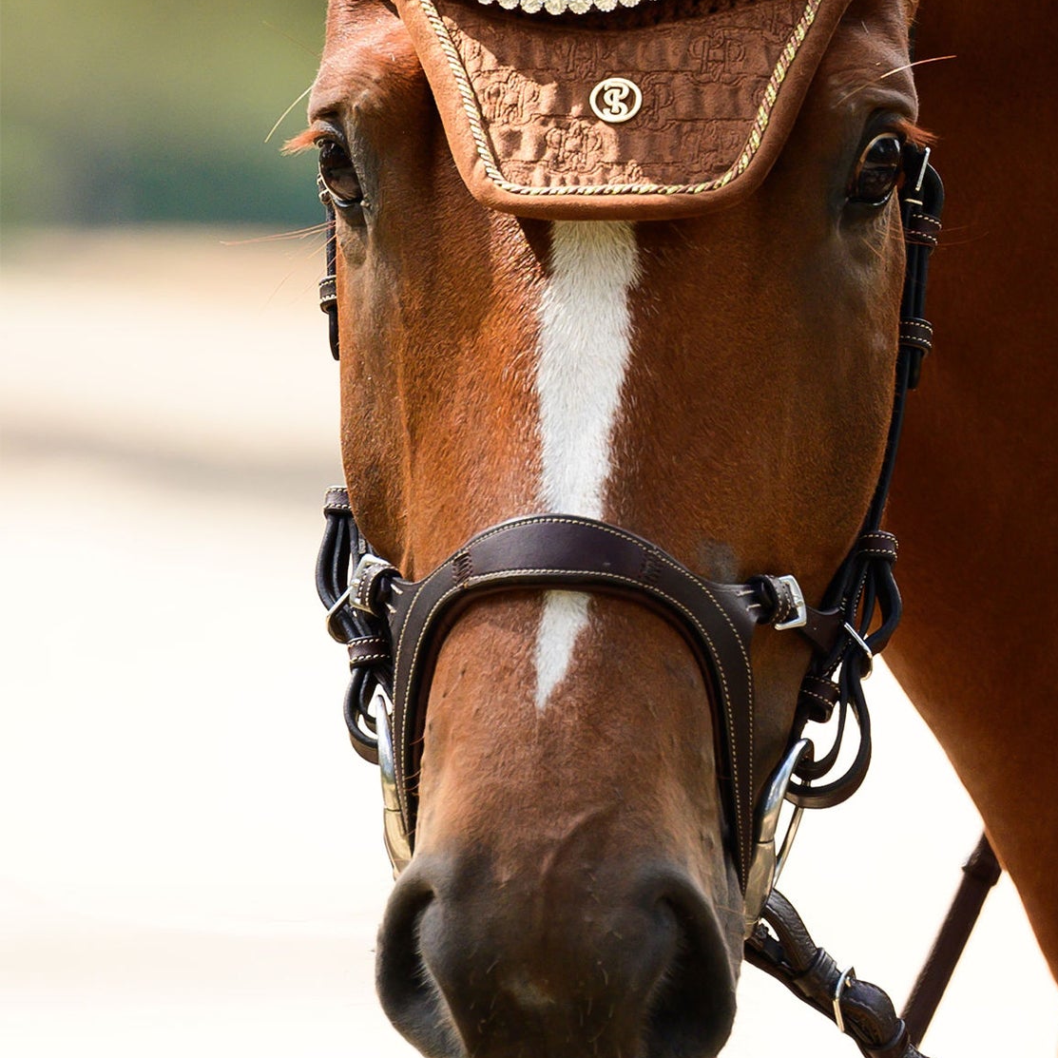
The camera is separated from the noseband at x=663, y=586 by 105.0 cm.
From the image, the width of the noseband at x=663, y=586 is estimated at 21.2 cm.
